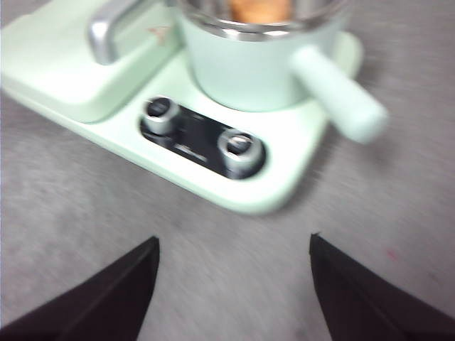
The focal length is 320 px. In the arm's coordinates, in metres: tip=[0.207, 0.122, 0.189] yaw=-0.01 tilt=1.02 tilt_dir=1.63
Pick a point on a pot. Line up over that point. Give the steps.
Pot: pixel (245, 67)
Where the gripper would land: (254, 334)
Gap right in the image ≈ 0.003 m
Gap up in the image ≈ 0.181 m
Image right, in the arm's axes = (cos(yaw), sin(yaw)) = (cos(-0.01), sin(-0.01)) = (1.000, -0.010)
Image up, in the arm's axes = (-sin(yaw), cos(yaw)) = (0.010, 1.000)
Move = gap right × image right + gap up × image up = 0.003 × (1.000, -0.010) + 0.181 × (0.010, 1.000) = (0.005, 0.181) m
Target = tip + move = (0.207, 0.122) + (0.005, 0.181) = (0.212, 0.303) m
Length of the move = √(0.005² + 0.181²) = 0.181 m
Lined up before the move (within 0.02 m)? 0.181 ≥ 0.02, so no
